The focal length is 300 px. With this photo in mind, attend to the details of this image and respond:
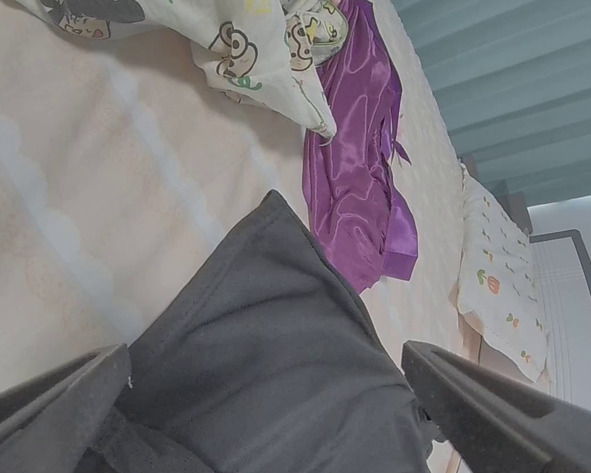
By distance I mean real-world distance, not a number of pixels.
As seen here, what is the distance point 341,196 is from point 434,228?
1.410 ft

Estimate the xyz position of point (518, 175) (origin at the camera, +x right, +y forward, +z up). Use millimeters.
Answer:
(1176, 1353, 289)

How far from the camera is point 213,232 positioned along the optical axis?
0.189 m

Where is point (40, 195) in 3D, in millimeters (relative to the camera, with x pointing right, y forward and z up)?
(-121, 111, 17)

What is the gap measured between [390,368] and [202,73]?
14.35 inches

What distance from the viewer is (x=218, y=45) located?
6.07 inches

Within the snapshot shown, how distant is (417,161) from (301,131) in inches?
16.02

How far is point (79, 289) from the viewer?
0.123m

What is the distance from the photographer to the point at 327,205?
0.275 m

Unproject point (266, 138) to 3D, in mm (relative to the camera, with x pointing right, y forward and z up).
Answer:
(-24, 239, 82)

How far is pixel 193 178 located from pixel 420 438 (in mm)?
489

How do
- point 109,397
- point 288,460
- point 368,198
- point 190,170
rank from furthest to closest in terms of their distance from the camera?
point 368,198 → point 288,460 → point 190,170 → point 109,397

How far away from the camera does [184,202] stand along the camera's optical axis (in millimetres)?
175

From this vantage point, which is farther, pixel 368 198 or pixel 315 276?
pixel 368 198

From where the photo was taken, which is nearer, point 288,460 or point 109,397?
point 109,397

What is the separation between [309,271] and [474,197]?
0.966 meters

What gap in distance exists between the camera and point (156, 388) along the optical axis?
141mm

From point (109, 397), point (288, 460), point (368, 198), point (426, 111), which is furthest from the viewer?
point (426, 111)

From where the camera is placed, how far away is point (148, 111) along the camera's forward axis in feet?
0.520

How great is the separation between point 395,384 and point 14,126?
1.438 ft

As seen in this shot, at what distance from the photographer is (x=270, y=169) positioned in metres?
0.239

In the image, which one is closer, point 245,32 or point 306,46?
point 245,32

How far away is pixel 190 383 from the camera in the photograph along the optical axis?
0.514 feet
